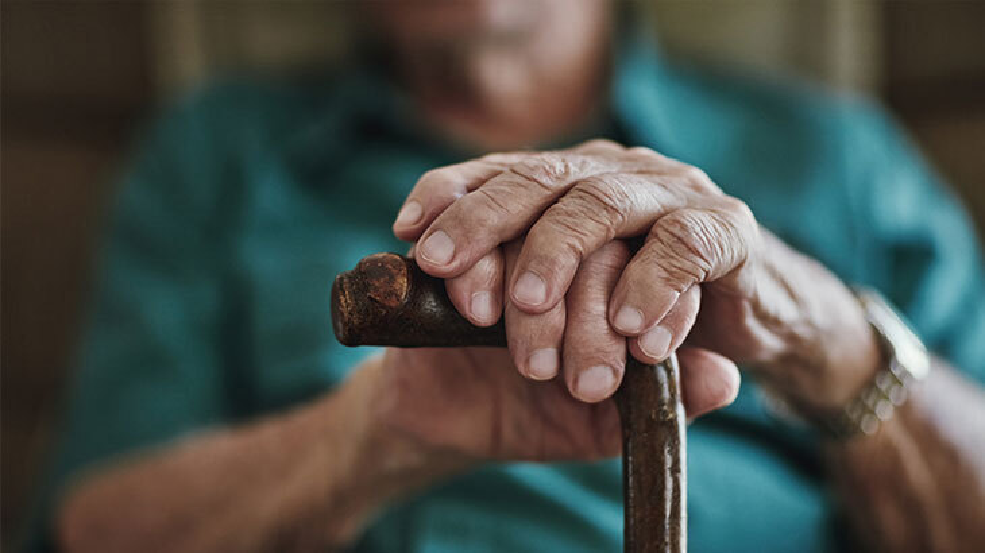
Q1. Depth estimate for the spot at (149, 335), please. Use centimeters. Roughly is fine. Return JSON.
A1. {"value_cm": 74}

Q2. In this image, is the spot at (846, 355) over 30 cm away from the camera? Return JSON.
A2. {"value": true}

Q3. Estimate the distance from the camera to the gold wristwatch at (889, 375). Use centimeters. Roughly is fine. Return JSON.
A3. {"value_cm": 60}

